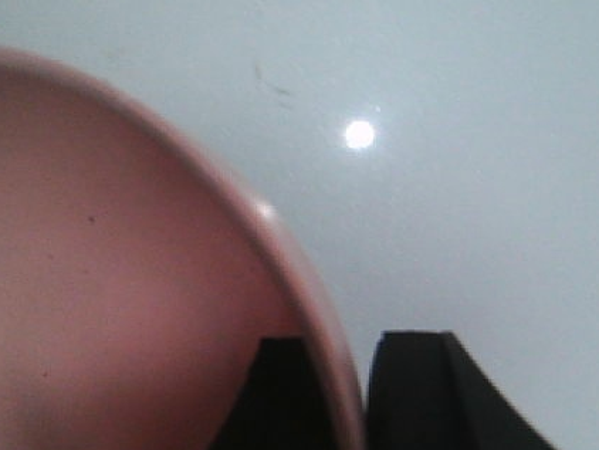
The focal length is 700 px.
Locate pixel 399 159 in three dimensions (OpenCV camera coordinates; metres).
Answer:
(0.049, -0.032, 0.339)

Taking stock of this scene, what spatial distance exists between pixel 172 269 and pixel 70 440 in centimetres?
4.9

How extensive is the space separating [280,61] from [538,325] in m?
0.18

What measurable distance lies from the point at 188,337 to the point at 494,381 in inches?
7.59

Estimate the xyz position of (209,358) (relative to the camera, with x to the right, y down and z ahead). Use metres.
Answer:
(-0.018, 0.027, 0.142)

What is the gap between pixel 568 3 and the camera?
369 mm

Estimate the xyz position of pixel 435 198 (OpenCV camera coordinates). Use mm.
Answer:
(65, -13, 331)

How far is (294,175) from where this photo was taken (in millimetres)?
339

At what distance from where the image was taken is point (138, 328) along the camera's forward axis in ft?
0.48

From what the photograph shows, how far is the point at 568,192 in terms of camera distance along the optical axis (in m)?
0.33

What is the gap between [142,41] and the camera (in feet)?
1.22

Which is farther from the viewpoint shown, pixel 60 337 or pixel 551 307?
pixel 551 307

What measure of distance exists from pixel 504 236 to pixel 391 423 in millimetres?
246

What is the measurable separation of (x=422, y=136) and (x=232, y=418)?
0.27 meters

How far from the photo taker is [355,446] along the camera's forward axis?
9.2cm

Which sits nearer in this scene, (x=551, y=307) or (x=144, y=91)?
(x=551, y=307)

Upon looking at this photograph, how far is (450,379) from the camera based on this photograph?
9.6 cm

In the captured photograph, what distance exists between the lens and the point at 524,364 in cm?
30.0

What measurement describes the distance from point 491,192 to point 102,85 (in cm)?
20.1

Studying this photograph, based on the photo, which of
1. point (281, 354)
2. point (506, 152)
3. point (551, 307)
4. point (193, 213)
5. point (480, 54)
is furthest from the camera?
point (480, 54)

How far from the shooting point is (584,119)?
1.122 feet

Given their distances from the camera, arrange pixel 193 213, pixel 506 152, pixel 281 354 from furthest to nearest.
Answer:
pixel 506 152 → pixel 193 213 → pixel 281 354

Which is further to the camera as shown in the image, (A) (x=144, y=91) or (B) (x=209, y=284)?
(A) (x=144, y=91)
